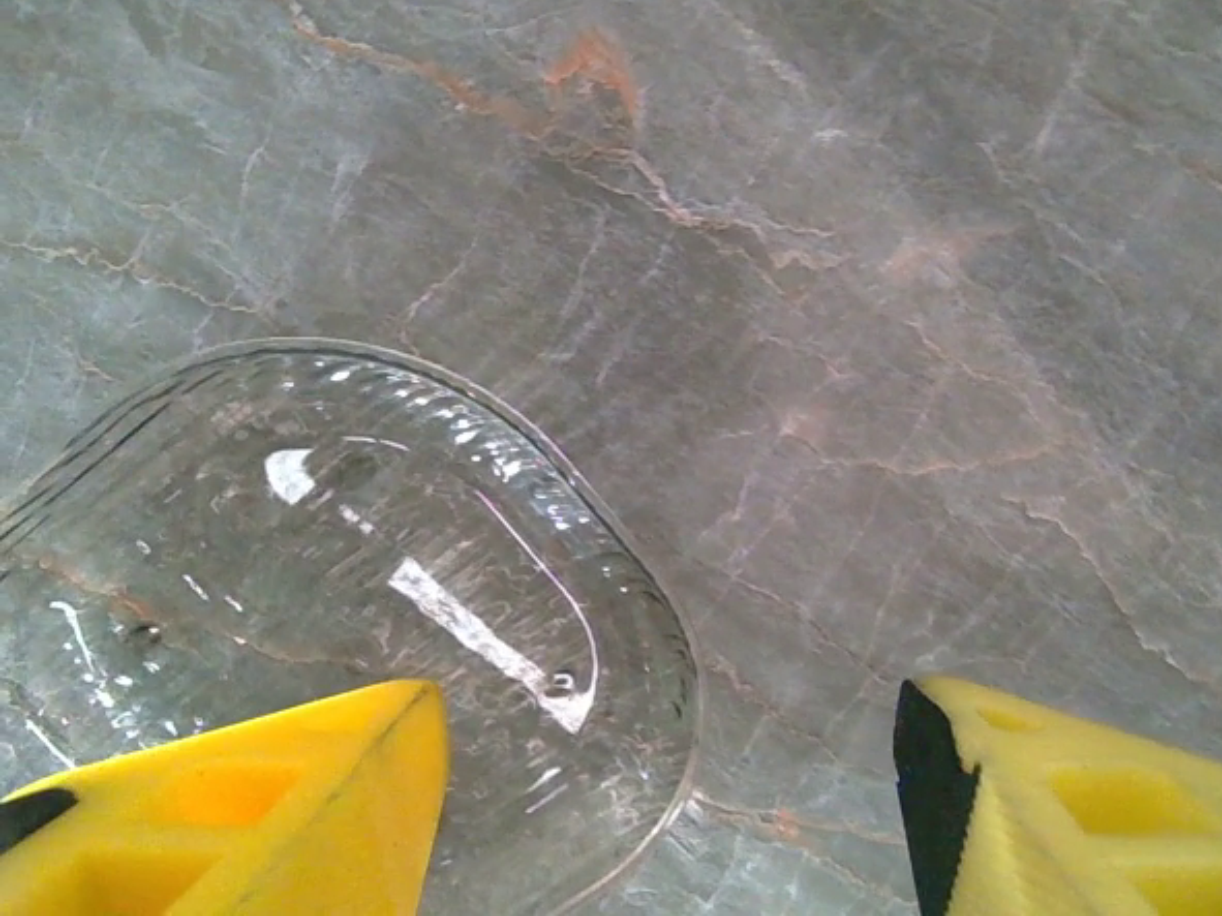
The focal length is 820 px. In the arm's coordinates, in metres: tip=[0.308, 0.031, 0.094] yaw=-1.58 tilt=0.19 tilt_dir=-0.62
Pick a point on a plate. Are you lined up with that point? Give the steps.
Plate: pixel (352, 544)
Where the gripper would land: (620, 473)
Offset right in the image ≈ -0.058 m
Offset up in the image ≈ -0.014 m
Image right, in the arm's axes = (cos(yaw), sin(yaw)) = (cos(-1.58), sin(-1.58)) = (-0.009, -1.000)
Image up, in the arm's axes = (-sin(yaw), cos(yaw)) = (1.000, -0.009)
Move = offset right × image right + offset up × image up = -0.058 × (-0.009, -1.000) + (-0.014) × (1.000, -0.009) = (-0.013, 0.058) m
Target = tip + move = (0.308, 0.031) + (-0.013, 0.058) = (0.295, 0.089) m
Length of the move = √((-0.013)² + 0.058²) = 0.059 m
Lined up (within 0.02 m)? 0.059 ≥ 0.02, so no
